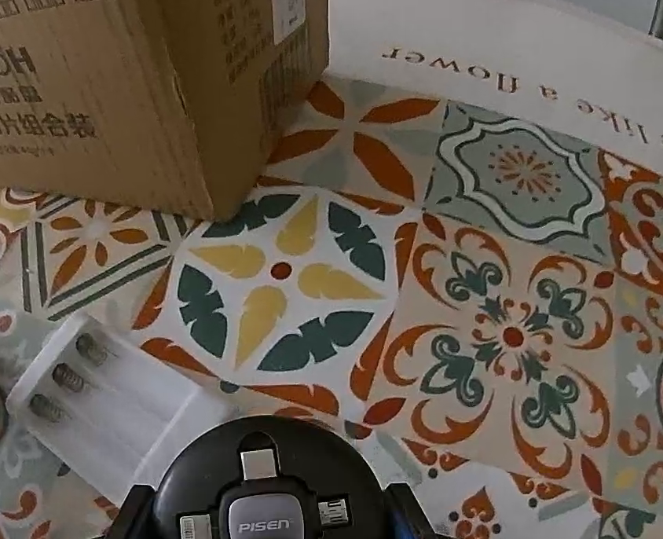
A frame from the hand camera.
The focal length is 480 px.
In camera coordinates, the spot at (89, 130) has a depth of 17 centimeters.
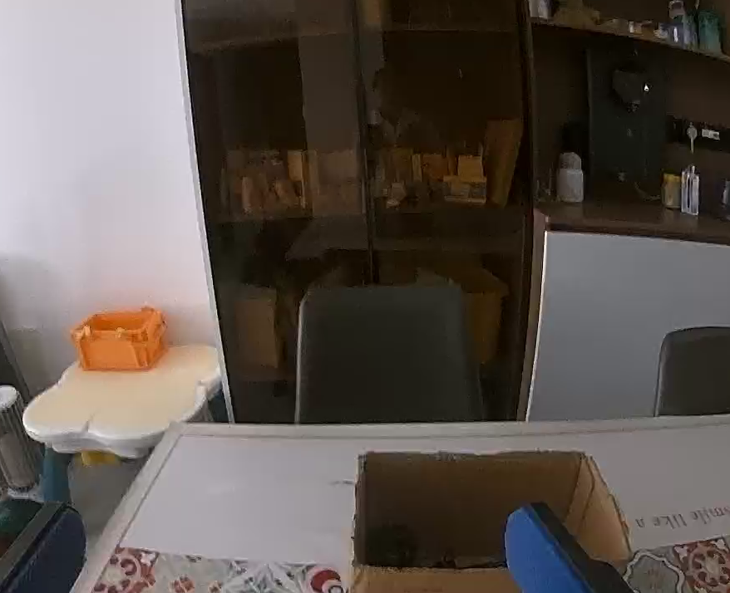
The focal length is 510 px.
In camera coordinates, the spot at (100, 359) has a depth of 153 centimeters.
